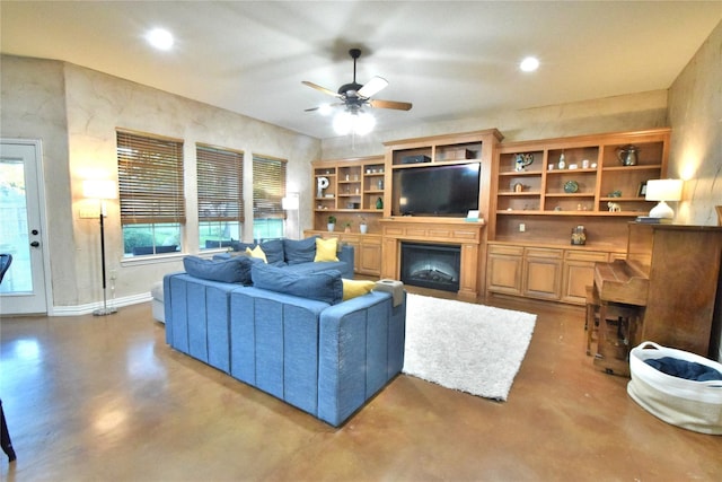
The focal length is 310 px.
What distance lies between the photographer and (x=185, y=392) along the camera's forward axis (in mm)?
2322

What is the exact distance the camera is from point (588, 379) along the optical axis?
2.58 m

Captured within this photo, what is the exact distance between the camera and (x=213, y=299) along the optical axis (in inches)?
100

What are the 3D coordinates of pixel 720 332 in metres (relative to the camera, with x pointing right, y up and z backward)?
(2.67, -0.68, -2.34)

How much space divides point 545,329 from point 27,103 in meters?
6.59

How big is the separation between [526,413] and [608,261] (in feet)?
9.87

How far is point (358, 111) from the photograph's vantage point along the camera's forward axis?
361 cm

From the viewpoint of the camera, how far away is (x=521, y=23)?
277 centimetres

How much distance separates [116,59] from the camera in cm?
360

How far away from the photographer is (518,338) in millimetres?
3367

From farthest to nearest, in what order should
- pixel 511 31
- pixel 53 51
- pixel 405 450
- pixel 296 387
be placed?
pixel 53 51, pixel 511 31, pixel 296 387, pixel 405 450

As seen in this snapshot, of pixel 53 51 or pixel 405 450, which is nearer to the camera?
pixel 405 450

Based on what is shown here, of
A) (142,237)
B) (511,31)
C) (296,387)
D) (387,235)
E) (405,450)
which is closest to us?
(405,450)

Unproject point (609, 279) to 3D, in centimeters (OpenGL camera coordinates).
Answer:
(212, -33, -268)

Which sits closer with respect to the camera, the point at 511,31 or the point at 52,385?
the point at 52,385

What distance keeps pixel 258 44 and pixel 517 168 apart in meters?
4.06

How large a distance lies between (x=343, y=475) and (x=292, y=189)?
19.3ft

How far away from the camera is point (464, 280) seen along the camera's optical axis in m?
5.10

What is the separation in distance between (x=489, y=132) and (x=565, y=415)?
13.0ft

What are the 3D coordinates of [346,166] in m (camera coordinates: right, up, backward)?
(-0.31, 1.63, -6.90)

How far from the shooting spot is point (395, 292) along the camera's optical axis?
7.77 feet

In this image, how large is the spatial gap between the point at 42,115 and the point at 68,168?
637 mm
